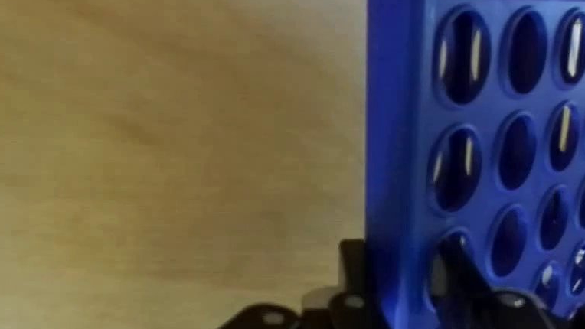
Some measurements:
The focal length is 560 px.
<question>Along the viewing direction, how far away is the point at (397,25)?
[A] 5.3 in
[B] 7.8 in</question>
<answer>A</answer>
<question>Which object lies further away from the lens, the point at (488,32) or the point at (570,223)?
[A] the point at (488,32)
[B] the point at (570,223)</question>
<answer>B</answer>
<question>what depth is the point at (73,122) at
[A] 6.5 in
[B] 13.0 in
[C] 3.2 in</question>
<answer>A</answer>
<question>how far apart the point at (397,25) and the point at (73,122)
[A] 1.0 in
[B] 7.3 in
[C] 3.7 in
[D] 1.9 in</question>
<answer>C</answer>
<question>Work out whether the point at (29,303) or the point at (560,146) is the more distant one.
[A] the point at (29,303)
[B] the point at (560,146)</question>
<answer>B</answer>
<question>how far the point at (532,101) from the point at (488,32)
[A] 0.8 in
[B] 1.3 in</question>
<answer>B</answer>
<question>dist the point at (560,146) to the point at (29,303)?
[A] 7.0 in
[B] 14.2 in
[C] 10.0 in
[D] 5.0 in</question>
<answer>A</answer>
